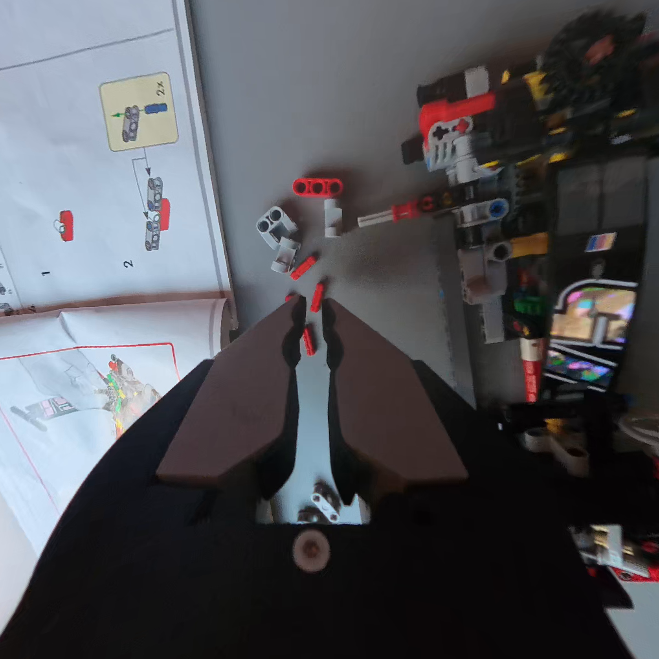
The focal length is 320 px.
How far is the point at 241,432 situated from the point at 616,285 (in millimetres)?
115

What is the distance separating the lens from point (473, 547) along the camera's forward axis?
52 mm

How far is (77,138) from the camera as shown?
6.09 inches

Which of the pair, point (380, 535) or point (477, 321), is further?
point (477, 321)

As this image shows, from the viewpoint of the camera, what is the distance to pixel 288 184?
155 mm

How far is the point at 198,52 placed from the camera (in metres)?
0.14

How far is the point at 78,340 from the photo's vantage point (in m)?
0.17

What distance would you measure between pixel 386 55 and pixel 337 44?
0.072 feet

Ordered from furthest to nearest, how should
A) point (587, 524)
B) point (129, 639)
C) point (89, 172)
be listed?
point (89, 172)
point (587, 524)
point (129, 639)

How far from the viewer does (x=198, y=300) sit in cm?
16.5

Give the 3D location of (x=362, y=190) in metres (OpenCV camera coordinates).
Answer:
(0.015, -0.066, 0.152)

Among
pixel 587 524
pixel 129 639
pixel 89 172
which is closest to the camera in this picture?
pixel 129 639

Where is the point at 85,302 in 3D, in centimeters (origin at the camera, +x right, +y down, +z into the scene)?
(-14.2, -1.6, 17.7)

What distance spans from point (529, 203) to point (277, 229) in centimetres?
10.8

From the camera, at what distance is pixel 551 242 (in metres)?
0.10

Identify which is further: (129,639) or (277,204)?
(277,204)

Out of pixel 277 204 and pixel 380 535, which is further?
pixel 277 204

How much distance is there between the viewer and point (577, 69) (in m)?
0.09

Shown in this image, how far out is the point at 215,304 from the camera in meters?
0.16

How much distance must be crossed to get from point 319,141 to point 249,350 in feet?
0.36

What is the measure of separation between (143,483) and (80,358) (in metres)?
0.16

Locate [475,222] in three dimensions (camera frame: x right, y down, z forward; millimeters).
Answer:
(56, -41, 125)

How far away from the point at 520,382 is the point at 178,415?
0.16 metres
